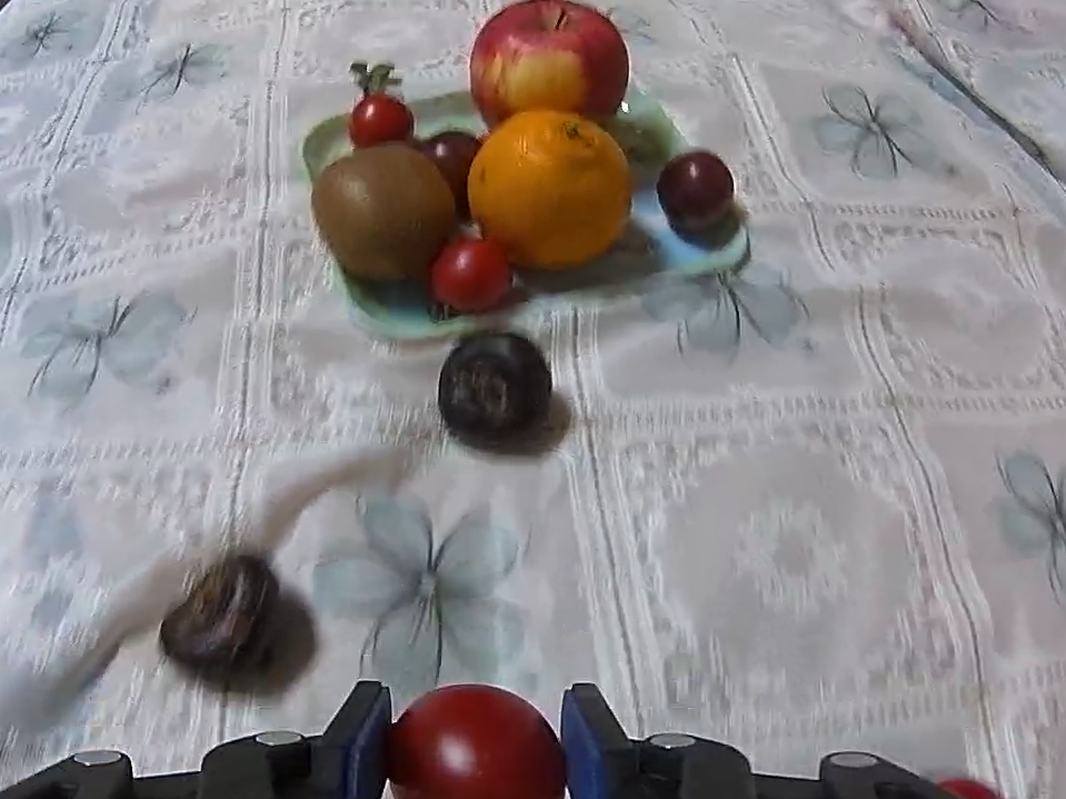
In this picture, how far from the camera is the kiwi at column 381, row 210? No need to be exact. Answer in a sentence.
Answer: In camera coordinates, the kiwi at column 381, row 210 has a depth of 32 centimeters.
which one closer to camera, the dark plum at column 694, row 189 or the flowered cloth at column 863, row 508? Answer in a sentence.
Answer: Measured from the camera, the closer of the dark plum at column 694, row 189 and the flowered cloth at column 863, row 508 is the flowered cloth.
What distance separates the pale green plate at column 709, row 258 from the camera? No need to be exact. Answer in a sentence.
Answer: Measured from the camera, the pale green plate at column 709, row 258 is 36 centimeters away.
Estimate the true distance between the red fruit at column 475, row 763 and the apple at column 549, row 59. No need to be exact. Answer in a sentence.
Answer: The apple at column 549, row 59 lies at a distance from the red fruit at column 475, row 763 of about 31 centimeters.
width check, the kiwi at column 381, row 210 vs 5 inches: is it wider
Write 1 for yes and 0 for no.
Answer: 0
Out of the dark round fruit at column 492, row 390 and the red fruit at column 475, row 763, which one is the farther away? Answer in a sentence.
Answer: As for the dark round fruit at column 492, row 390 and the red fruit at column 475, row 763, the farther away is the dark round fruit.
